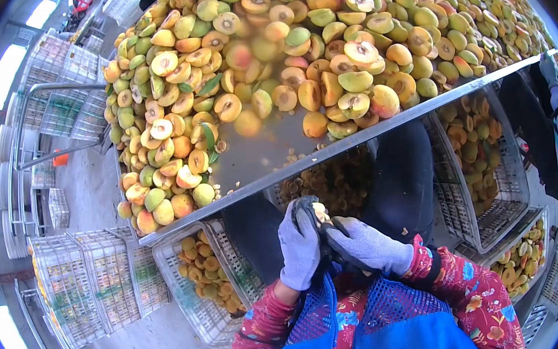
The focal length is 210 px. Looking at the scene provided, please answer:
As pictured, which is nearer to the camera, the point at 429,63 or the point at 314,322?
the point at 314,322

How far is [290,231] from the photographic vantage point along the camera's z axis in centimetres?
29.9

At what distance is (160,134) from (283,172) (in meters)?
0.314

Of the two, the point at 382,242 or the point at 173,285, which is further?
the point at 173,285

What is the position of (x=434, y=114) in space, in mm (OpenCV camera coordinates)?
(457, -182, 471)

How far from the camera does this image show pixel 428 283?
22.7 centimetres

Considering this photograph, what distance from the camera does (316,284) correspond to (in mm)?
307

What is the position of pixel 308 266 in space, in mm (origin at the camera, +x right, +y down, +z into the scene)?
(44, 135, 286)

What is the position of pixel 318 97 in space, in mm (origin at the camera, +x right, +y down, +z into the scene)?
(85, -169, 427)

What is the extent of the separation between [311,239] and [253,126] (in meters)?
0.289

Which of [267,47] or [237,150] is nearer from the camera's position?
[267,47]

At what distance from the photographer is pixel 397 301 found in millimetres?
198

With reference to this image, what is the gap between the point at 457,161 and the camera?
442 millimetres

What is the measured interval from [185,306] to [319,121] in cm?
88.4

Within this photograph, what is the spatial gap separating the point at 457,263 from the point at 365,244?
6.88 inches

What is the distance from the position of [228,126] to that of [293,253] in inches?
14.17

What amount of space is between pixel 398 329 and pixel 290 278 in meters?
0.180

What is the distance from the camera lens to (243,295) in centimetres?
62.9

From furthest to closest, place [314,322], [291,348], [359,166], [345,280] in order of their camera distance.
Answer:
1. [359,166]
2. [345,280]
3. [314,322]
4. [291,348]

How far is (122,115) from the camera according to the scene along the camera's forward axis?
493 millimetres

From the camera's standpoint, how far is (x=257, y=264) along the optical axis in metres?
0.498

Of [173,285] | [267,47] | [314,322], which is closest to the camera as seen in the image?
[314,322]

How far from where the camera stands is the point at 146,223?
471 millimetres
